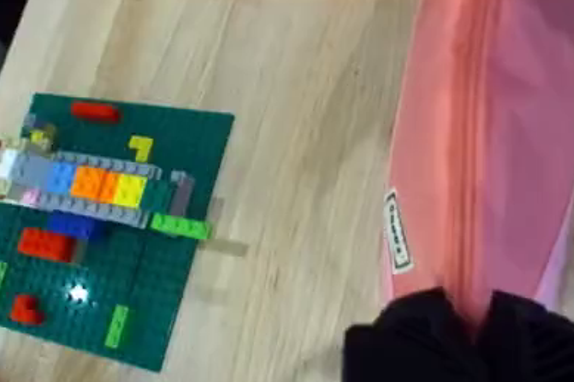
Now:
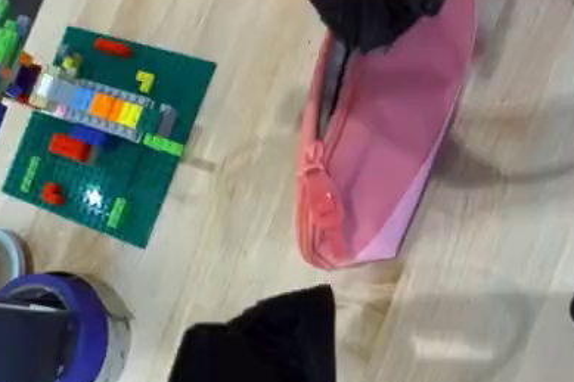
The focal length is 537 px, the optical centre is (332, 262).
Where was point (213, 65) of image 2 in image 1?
[229, 118]
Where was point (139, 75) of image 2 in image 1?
[133, 142]
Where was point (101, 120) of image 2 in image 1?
[88, 202]
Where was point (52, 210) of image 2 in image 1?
[27, 331]
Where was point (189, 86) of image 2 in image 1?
[201, 147]
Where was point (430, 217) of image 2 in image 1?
[573, 285]
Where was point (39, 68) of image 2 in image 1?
out of view
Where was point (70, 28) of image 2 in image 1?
[38, 95]
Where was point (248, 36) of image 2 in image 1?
[272, 76]
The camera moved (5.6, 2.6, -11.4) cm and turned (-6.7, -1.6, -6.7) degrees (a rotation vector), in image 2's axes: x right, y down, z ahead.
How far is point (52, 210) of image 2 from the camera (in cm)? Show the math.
Match in image 1: (27, 331)
Lens distortion: small
Corrected for the turn = (27, 331) rotated by (6.7, 1.6, 6.7) degrees = (46, 233)
Parallax in y = 233 - 210 = 23 px
Pixels from centre = 233 - 262 = -29 px
Depth = (focal length * move down - pixels from centre * move ahead) / parallax = (537 * 2.6 - (-29) * (-11.4)) / 23 = (1396.2 - 330.6) / 23 = 1065.6 / 23 = 46.3 cm
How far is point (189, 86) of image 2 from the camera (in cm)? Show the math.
Match in image 1: (201, 147)
Lens distortion: small
Corrected for the turn = (201, 147) rotated by (6.7, 1.6, 6.7) degrees = (231, 66)
Parallax in x = 231 - 189 = 42 px
Pixels from centre = 231 - 332 = -101 px
Depth = (focal length * move right - pixels from centre * move ahead) / parallax = (537 * 5.6 - (-101) * (-11.4)) / 42 = (3007.2 - 1151.4) / 42 = 1855.8 / 42 = 44.2 cm
